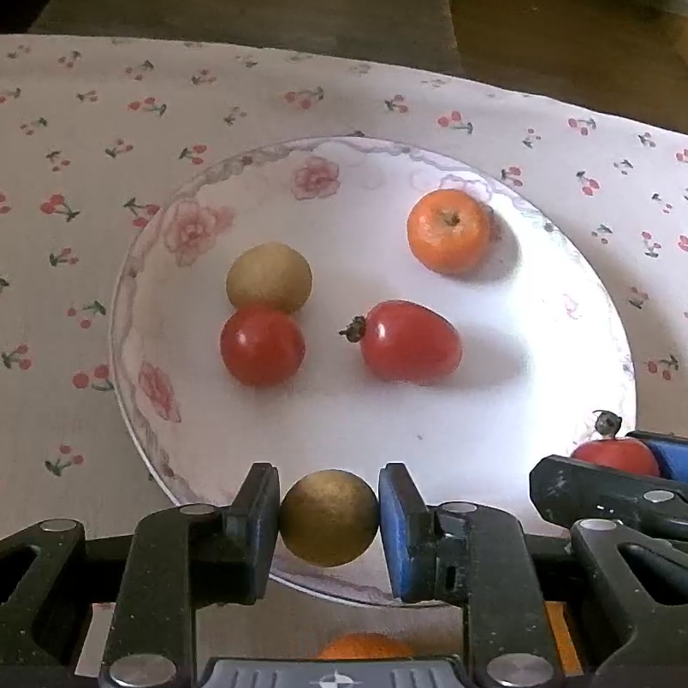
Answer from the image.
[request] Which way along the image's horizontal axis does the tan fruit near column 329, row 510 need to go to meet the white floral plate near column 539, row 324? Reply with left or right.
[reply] Right
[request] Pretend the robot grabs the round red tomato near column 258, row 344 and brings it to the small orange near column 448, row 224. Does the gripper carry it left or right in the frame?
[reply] Right
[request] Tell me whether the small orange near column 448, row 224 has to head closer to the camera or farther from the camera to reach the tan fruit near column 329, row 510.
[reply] Closer
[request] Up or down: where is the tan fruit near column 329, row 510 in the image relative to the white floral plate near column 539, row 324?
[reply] Down
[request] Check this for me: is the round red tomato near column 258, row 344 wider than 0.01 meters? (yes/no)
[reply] Yes
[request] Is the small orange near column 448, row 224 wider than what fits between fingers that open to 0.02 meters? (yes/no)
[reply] Yes
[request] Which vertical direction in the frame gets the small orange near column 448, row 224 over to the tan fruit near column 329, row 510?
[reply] Down
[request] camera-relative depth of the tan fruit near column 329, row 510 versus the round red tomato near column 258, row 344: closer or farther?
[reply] Closer
